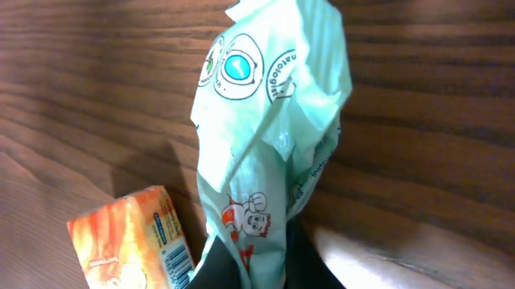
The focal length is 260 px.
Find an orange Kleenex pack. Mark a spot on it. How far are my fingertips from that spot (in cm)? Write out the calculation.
Where the fingertips would meet: at (254, 239), depth: about 9.5 cm
Orange Kleenex pack: at (127, 237), depth: about 10.5 cm
Ahead = object depth - fingertip depth = 10.5 - 9.5 = 1.0 cm
Right of the fingertips: about -5.1 cm
Down from the fingertips: about 0.3 cm
Straight-line distance = sqrt(ahead^2 + right^2 + down^2) = sqrt(1.0^2 + (-5.1)^2 + 0.3^2) = 5.2 cm
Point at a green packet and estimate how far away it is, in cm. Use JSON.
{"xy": [274, 89], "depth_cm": 6.8}
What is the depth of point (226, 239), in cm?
7.0
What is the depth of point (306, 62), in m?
0.07
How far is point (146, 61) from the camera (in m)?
0.13
